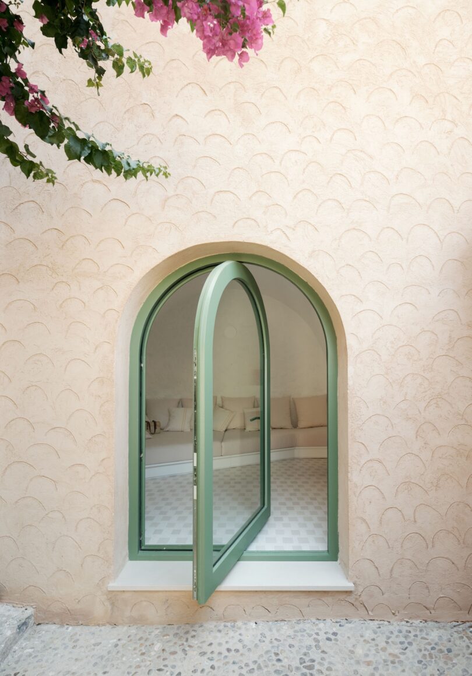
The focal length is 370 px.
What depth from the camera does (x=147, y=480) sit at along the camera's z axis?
333cm

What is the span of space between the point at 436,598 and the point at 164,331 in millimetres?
4034

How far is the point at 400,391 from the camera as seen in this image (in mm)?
1811

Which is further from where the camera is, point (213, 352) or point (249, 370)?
point (249, 370)

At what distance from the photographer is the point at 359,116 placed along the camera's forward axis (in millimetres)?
1840

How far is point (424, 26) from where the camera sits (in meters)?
1.85

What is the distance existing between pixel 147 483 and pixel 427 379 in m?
2.44

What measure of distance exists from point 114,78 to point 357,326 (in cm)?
171

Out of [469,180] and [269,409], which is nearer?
[469,180]

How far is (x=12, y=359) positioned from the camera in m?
1.80

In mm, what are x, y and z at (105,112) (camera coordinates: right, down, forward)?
(-641, -1109, 1829)

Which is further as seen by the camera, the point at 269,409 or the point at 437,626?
the point at 269,409

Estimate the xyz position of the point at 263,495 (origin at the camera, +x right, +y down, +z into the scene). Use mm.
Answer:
(167, 973, 2293)

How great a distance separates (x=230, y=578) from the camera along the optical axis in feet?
5.91

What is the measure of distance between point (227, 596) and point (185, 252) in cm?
168

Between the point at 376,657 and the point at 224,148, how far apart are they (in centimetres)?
238

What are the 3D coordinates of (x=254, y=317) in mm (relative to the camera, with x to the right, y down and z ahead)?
(116, -123, 2281)

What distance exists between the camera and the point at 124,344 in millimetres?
1922

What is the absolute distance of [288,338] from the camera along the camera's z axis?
16.8 feet

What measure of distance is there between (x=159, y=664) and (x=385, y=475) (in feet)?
4.16

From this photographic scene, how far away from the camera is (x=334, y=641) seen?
1.64m
